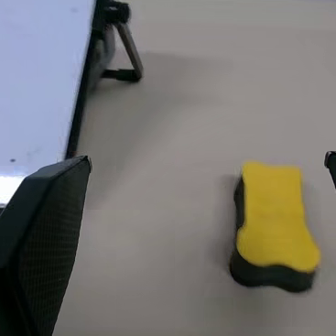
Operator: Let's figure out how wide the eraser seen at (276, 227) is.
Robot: 3.4 centimeters
